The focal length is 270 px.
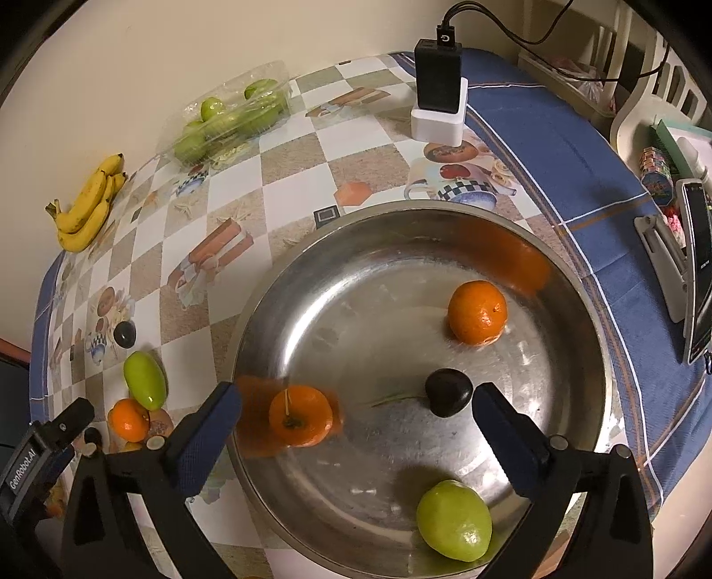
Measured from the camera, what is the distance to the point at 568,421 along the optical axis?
0.12 meters

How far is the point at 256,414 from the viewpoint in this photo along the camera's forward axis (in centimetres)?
15.3

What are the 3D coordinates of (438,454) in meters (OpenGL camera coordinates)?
(0.050, -0.089, -0.142)

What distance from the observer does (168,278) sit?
0.23 metres

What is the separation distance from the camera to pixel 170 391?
0.19m

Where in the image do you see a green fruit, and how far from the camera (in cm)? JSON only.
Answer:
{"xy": [454, 519], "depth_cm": 10.0}

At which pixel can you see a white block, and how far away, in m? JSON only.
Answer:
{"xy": [436, 128], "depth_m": 0.200}

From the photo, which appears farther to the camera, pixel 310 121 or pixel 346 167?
pixel 310 121

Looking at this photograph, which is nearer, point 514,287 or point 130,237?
point 514,287

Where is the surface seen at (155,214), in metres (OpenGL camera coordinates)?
(-0.256, 0.119, -0.268)

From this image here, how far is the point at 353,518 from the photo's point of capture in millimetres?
134

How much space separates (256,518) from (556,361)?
0.23 metres

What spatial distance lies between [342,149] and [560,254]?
21.3 centimetres

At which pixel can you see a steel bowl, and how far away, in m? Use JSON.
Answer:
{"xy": [312, 294], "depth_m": 0.178}

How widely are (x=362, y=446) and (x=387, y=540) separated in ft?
0.22

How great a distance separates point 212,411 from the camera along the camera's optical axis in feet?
0.26

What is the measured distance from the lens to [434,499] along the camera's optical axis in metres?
0.11

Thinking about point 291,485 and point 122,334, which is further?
point 122,334

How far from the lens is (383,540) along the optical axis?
12.1cm

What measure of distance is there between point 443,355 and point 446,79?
0.707ft

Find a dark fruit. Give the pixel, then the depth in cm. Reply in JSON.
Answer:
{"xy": [448, 392], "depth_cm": 13.4}
